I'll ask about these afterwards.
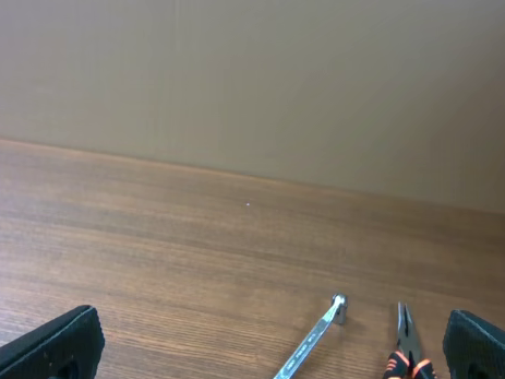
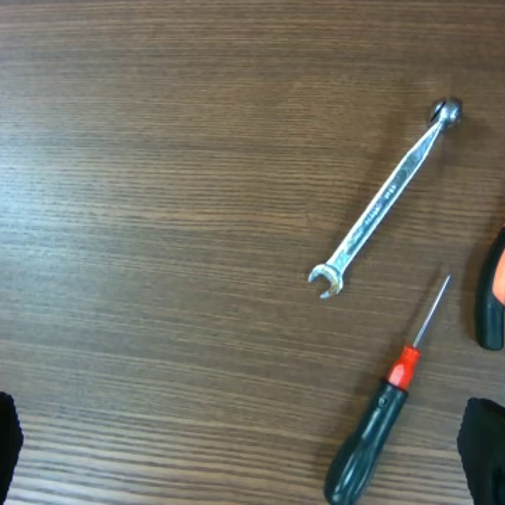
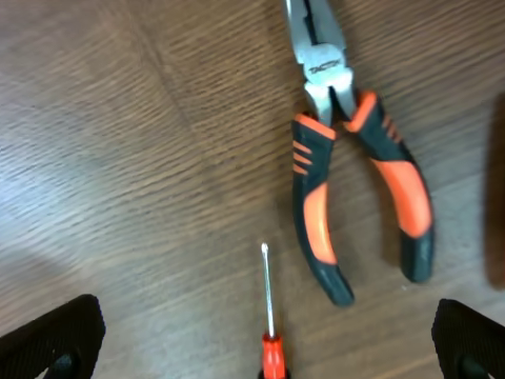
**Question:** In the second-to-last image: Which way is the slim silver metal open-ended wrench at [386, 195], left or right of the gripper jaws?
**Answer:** right

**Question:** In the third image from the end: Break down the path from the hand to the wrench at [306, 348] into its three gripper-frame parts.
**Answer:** 2.9 centimeters to the right, then 17.5 centimeters down, then 15.0 centimeters forward

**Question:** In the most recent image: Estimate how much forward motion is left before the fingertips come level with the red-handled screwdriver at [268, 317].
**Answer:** ~5.9 centimeters

